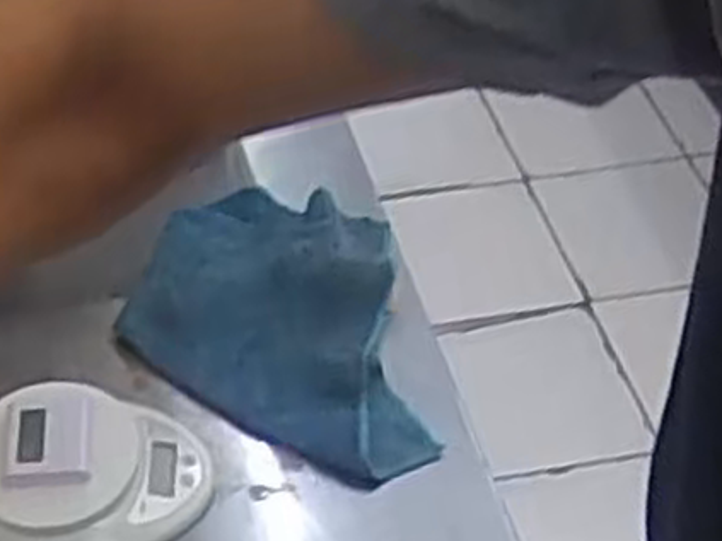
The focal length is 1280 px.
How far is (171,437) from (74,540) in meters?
0.094

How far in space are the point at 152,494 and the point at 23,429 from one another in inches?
3.47

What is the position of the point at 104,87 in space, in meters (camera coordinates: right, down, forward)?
(-0.071, -0.051, 0.351)

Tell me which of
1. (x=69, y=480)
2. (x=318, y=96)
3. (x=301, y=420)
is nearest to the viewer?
(x=318, y=96)

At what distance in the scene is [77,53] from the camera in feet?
1.126

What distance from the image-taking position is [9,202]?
0.353 m

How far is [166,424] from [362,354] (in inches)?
5.45

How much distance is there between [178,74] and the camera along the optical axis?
1.167ft

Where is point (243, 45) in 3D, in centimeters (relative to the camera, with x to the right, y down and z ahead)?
(-3.3, -6.3, 35.7)

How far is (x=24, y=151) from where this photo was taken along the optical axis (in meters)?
0.348

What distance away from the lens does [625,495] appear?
6.020ft

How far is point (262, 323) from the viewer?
0.868 metres

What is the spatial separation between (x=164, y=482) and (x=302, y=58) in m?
0.466

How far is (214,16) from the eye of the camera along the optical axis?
35.1cm

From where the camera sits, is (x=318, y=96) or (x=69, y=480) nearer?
(x=318, y=96)

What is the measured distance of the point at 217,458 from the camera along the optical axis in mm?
808

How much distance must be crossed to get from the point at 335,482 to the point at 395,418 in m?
0.063

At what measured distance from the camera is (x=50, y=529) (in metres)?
0.741

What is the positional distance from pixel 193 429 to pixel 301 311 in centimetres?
11.3

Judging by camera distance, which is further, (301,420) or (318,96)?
(301,420)

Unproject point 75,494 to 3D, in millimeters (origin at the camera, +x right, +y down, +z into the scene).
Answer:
(-169, 133, 748)

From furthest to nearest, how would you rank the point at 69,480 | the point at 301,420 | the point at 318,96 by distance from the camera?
the point at 301,420 > the point at 69,480 > the point at 318,96
